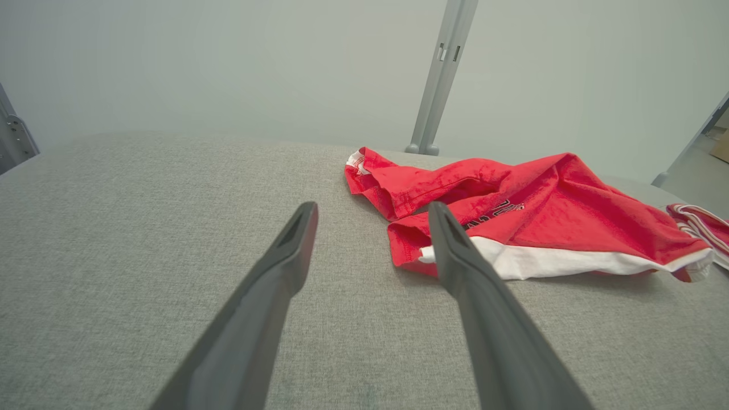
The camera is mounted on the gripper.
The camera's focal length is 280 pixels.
From the camera's viewpoint, is the spot at pixel (293, 157) closer in than the spot at pixel (544, 77)? (Y/N)

Y.

Camera distance of the spot at pixel (358, 53)? Measure in inches.

It's 24.3 inches away.

How far is the spot at pixel (568, 51) from where the picture was taken? Measure in inches.

Estimated at 26.6 inches.

What depth would a depth sensor at the camera report for the spot at pixel (327, 81)? Measure in inches.

Roughly 25.2 inches.

Camera-to-spot at pixel (324, 77) range? Measure in inches.

It's about 25.0 inches away.

What is the depth value of the spot at pixel (496, 182)? Measure in inches.

It's 10.1 inches away.

